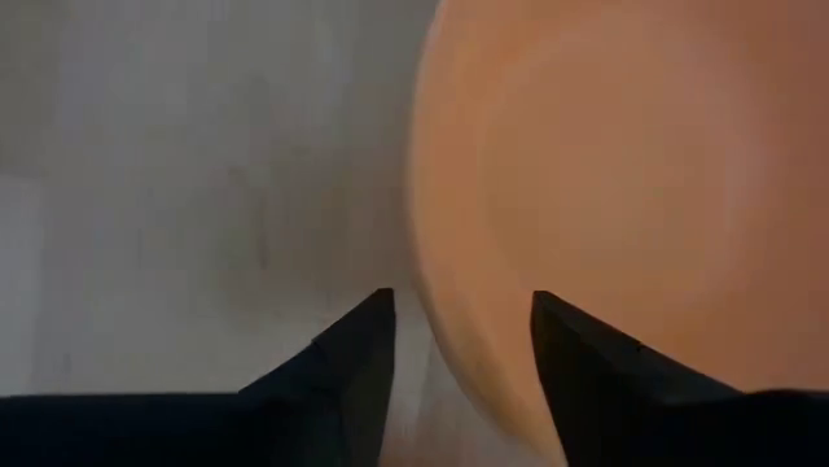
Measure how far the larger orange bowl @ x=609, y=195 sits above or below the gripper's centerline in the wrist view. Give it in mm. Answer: 17 millimetres up.
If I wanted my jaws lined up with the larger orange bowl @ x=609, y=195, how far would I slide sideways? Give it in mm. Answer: 58 millimetres to the right.
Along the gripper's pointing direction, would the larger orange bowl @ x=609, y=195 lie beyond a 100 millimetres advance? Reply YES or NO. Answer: NO.
